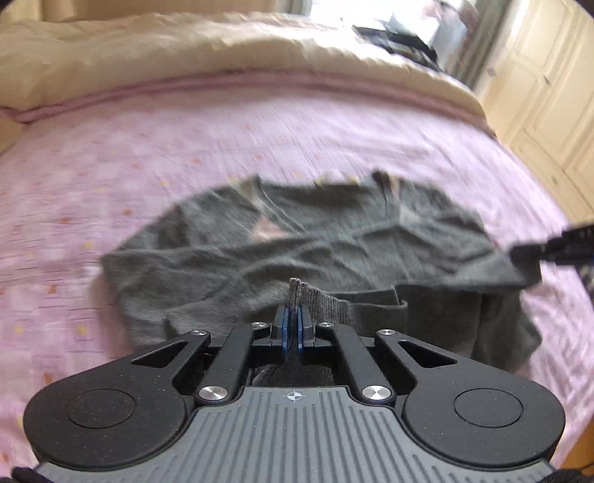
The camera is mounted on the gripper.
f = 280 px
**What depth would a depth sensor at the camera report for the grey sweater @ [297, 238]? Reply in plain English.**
It's about 265 mm away.

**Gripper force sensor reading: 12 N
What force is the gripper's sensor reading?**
12 N

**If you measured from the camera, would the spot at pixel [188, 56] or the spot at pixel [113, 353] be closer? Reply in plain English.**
The spot at pixel [113, 353], it seems.

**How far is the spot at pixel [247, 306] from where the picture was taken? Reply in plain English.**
I'd say 212 mm.

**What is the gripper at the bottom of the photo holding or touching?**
It is gripping a ribbed part of a grey garment.

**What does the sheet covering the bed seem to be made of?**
It seems to be made of fabric.

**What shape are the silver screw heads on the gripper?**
Round

